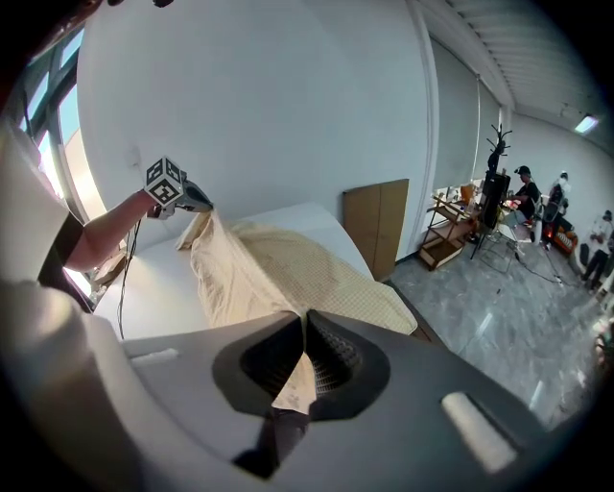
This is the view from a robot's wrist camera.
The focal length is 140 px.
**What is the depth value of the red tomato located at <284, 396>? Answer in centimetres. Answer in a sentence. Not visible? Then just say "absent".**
absent

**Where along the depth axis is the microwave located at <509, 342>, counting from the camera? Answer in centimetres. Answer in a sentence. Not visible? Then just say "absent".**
absent

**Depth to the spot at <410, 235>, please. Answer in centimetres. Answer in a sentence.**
Its depth is about 133.4cm.

